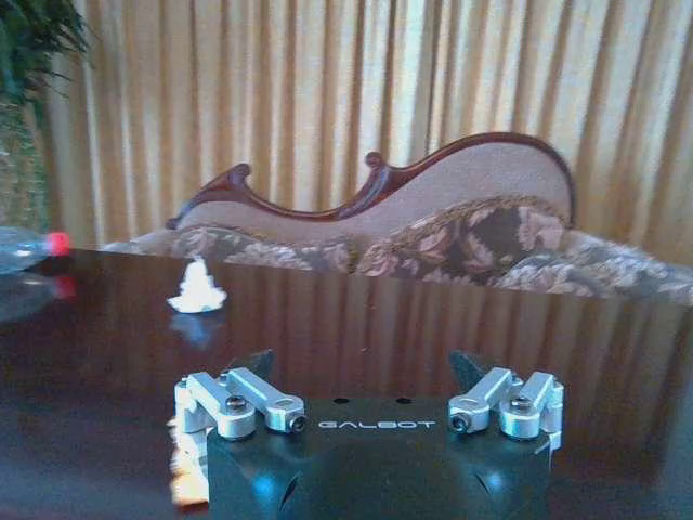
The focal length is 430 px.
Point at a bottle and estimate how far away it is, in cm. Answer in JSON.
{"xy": [27, 247], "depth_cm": 54.6}
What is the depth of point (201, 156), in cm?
235.4
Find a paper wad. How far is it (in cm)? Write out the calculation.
Pixel: (198, 289)
Edge pixels: (179, 311), (213, 278)
Size in pixels = √((213 - 179)² + (311 - 278)²) = 47 px
True size ≈ 4.9 cm
Depth = focal length × true size / size in pixels = 430 × 4.9 / 47 = 44.8 cm
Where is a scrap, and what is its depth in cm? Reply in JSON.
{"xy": [187, 481], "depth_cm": 23.9}
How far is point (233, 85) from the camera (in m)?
2.23
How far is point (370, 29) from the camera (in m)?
2.06
